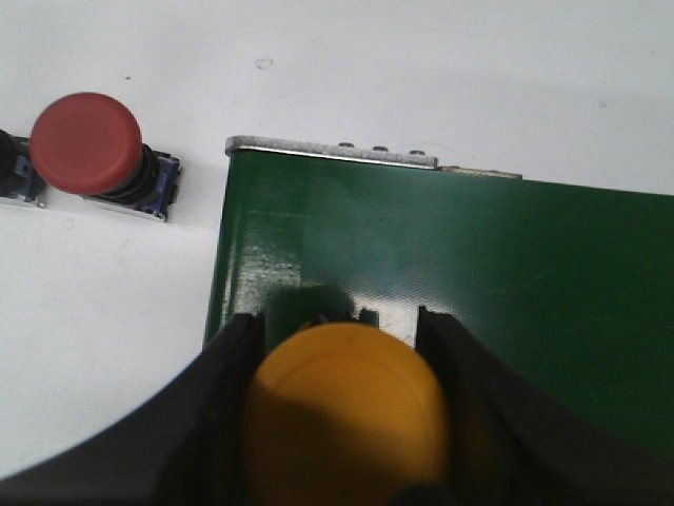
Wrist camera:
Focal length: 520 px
**Question:** Tell me how far into the scene point (22, 396) sits, measured from the camera.
**Answer:** 24.3 cm.

**Question:** Is point (574, 212) nearer to the camera than point (463, 366), or the other way round?
**Answer:** Point (463, 366).

**Question:** What's the z-distance of point (501, 316) from the camera?
**Answer:** 18.9 cm.

**Question:** Which one is farther, camera-wise: point (585, 350) or point (53, 210)?
**Answer:** Point (53, 210).

**Question:** Please tell me the depth of point (440, 240) as seen from the camera.
**Answer:** 19.3 cm.

**Question:** How far are point (574, 212) and point (22, 396) from each other?
**Answer:** 25.4 cm.

